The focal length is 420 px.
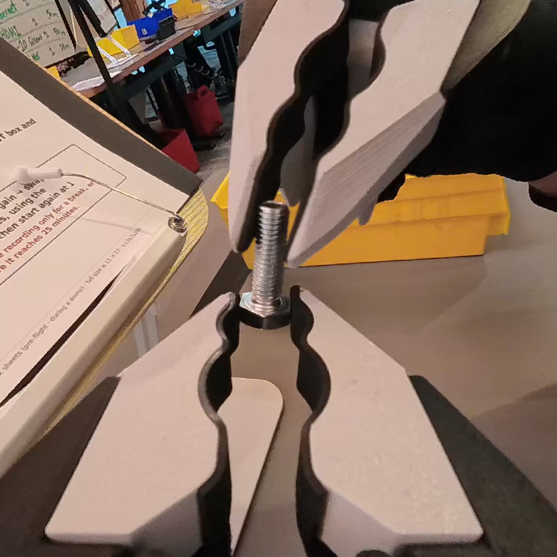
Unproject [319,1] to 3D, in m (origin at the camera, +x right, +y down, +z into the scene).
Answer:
(0.013, -0.091, 0.156)

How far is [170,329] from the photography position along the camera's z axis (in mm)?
474

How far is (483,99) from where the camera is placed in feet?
0.71

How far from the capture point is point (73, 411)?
0.264ft

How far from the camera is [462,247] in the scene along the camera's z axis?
0.44 metres

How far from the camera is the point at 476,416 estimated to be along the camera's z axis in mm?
301

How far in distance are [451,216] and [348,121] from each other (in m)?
0.33

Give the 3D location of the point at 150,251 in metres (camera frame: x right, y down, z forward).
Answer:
(-0.074, -0.013, 0.237)

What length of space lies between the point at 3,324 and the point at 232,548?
7.88 inches

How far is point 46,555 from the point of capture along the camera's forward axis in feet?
0.18

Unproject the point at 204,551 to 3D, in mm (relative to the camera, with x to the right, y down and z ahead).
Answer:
(-51, 185, 253)

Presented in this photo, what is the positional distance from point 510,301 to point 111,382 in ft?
1.27

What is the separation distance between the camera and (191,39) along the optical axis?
3300mm

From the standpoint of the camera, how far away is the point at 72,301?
8.35 inches

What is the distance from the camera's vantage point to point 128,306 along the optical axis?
213 millimetres
